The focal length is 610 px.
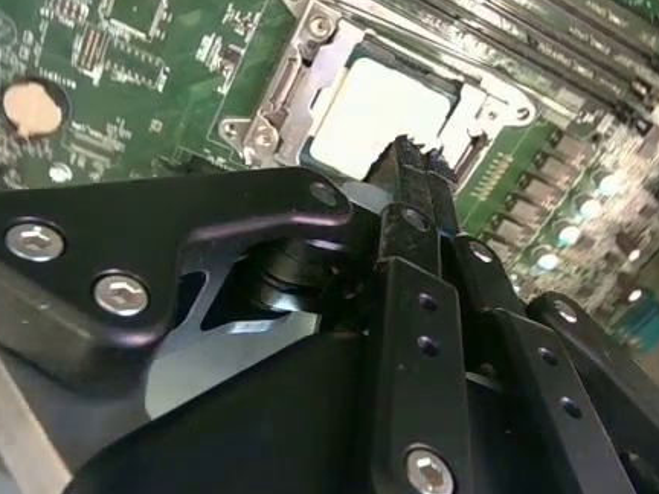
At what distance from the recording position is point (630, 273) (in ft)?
0.852

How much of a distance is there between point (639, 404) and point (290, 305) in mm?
61

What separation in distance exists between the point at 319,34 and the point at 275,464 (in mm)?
163

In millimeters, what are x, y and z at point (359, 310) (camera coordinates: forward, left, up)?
(99, -5, -10)

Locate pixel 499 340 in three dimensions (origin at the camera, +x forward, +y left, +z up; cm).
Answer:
(9.5, -2.7, -1.5)

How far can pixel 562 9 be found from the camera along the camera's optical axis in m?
0.198

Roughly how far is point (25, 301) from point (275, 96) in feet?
0.519

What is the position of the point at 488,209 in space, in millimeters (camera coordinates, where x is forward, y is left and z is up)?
(244, -65, 15)

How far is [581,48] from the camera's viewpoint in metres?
0.205

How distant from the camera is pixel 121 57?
21.3 cm

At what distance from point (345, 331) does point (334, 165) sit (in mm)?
143

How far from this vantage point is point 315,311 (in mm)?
112

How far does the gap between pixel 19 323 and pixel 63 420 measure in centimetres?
1.2

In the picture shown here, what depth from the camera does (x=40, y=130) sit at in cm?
22.3

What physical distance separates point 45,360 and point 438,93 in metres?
0.170

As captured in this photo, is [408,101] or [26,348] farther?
[408,101]

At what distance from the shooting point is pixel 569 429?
7.7 cm

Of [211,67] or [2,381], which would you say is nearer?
[2,381]

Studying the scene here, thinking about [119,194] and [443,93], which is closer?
[119,194]

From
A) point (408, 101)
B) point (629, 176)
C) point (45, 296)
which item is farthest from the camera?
point (629, 176)

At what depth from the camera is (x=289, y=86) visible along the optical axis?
0.211 m

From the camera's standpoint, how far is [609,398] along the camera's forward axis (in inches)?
3.94

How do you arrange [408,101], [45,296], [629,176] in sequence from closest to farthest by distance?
[45,296] → [408,101] → [629,176]
